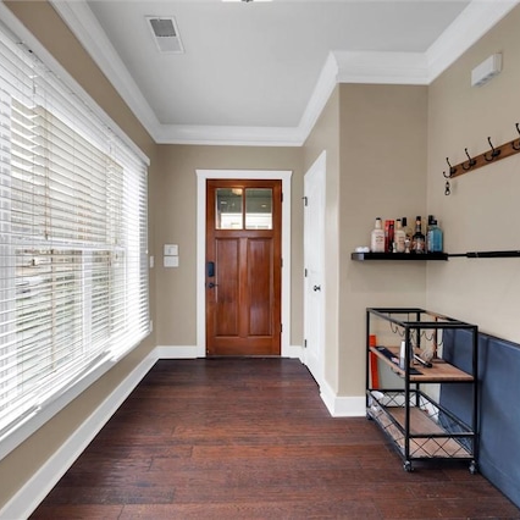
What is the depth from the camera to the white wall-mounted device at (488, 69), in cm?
184.6
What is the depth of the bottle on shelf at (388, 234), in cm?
236.9
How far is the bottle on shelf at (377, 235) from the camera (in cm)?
233.2
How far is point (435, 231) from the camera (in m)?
2.29
